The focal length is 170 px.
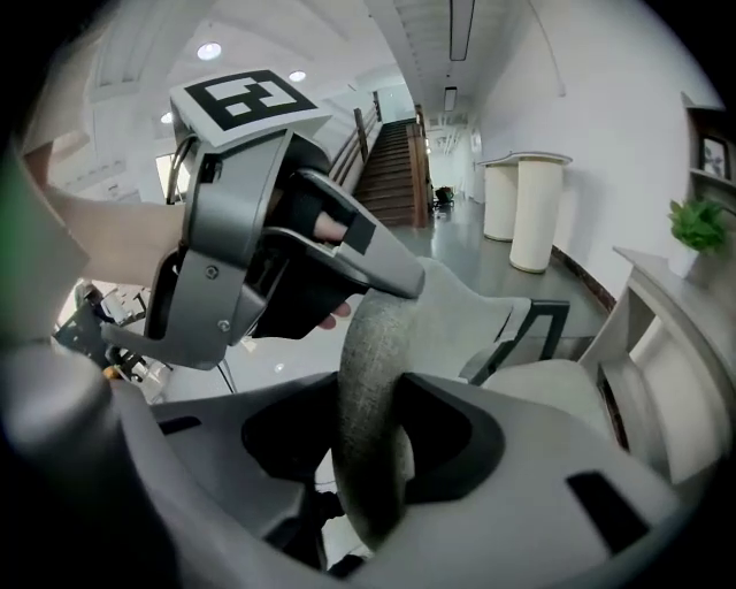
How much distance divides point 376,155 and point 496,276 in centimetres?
413.2

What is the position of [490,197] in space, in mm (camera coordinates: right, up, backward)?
(1163, 922, -1402)

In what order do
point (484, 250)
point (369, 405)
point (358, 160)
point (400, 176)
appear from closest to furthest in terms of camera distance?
point (369, 405) → point (484, 250) → point (400, 176) → point (358, 160)

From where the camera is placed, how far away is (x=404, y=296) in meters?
0.12

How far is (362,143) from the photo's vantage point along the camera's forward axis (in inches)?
135.97

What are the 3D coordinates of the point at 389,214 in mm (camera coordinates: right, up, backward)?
(259, 1235, -2687)

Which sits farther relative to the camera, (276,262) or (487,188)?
(487,188)

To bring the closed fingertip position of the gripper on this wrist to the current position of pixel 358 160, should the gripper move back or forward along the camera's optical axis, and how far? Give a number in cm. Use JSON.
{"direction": "forward", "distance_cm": 325.7}

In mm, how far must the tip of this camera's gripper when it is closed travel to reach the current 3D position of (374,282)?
58

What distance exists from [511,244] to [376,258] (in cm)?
194.7

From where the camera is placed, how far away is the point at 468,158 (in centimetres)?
395.9

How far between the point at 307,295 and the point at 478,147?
4900 millimetres

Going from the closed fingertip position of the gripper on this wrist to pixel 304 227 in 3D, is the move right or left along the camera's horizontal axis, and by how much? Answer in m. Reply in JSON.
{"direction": "left", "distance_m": 0.031}

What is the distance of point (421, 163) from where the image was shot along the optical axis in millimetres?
1816

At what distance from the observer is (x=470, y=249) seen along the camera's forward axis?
1465mm

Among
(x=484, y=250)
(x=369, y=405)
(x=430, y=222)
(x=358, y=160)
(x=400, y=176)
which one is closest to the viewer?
(x=369, y=405)

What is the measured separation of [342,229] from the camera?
0.10 m

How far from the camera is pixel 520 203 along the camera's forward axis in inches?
34.08

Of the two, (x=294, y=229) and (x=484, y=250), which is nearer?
(x=294, y=229)

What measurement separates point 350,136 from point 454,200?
331.0 cm

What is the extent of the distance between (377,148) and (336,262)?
16.728 ft

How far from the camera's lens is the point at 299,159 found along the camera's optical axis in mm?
78

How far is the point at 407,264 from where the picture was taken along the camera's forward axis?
117 mm

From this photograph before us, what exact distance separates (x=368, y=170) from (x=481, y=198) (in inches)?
109.53

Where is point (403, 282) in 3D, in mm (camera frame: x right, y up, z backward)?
(20, 5, -117)

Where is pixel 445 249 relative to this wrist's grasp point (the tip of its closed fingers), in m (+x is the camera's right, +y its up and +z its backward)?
(0.685, 0.437, -1.424)

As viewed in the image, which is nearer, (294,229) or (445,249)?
(294,229)
